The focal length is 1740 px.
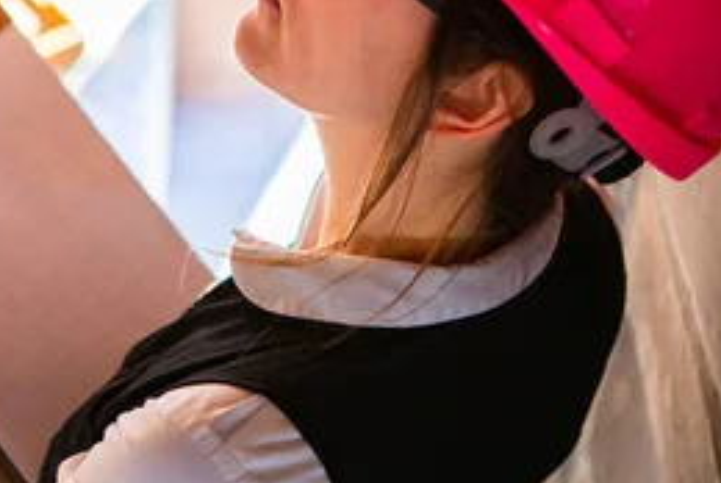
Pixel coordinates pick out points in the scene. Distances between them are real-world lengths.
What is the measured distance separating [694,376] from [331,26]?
1.45ft

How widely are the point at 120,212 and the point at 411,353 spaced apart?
0.38m

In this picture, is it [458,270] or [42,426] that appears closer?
[458,270]

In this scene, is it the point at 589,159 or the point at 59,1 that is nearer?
the point at 589,159

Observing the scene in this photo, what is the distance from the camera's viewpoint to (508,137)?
3.19ft

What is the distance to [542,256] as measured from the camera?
3.36 feet

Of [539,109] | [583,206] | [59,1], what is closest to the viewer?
[539,109]

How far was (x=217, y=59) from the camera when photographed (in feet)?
9.51

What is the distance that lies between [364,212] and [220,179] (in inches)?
64.7

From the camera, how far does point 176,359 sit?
1009mm

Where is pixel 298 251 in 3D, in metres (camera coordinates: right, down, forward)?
(-0.04, 0.01, 1.02)

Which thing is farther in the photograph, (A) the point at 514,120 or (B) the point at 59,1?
(B) the point at 59,1

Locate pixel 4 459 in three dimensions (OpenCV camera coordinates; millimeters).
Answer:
(-234, 144, 1136)

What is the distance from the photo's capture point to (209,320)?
40.9 inches

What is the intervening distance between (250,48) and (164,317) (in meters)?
0.30

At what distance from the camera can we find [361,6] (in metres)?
0.96

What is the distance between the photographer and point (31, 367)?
116 centimetres

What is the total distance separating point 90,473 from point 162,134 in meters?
1.60

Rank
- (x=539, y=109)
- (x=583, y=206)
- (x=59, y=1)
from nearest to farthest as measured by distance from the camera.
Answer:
1. (x=539, y=109)
2. (x=583, y=206)
3. (x=59, y=1)

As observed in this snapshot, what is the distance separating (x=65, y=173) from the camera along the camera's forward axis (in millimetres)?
1243

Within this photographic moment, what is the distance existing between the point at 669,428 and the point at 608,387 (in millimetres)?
173

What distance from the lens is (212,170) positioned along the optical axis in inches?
105

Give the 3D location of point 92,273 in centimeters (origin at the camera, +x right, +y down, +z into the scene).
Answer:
(-19, 2, 123)
